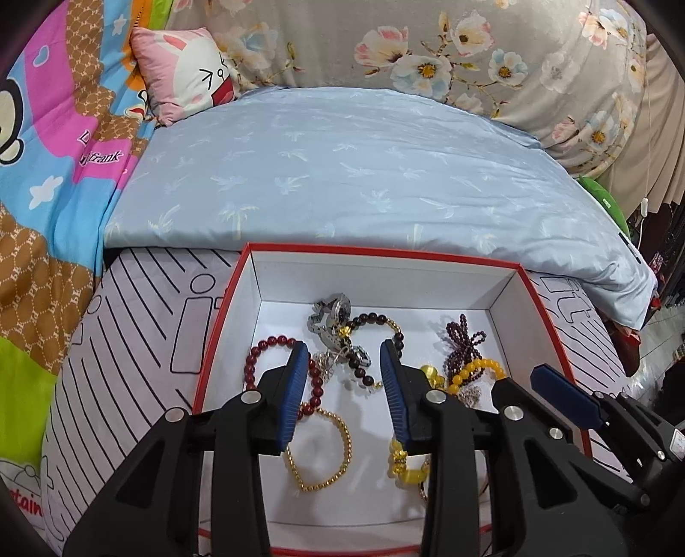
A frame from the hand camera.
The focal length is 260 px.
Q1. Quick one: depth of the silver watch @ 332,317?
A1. The depth is 19.7 cm.

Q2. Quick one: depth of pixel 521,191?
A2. The depth is 39.7 cm.

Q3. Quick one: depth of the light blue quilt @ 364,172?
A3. The depth is 33.3 cm.

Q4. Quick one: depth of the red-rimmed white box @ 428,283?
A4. The depth is 20.6 cm.

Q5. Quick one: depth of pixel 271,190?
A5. The depth is 27.9 cm.

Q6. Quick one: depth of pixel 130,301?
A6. The depth is 19.9 cm.

